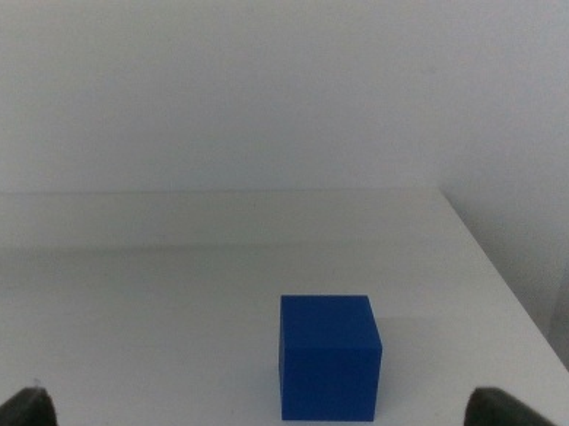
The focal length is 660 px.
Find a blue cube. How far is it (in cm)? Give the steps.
Pixel: (328, 358)
Edges: (330, 295), (330, 420)
Size in pixels = 420 - 295 = 125 px
Actual size ~ 6.8 cm
Distance = focal length * actual size / size in pixels = 660 * 6.8 / 125 = 35.9 cm
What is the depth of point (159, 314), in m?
0.461
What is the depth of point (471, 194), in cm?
65.7
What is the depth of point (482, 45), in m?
0.586
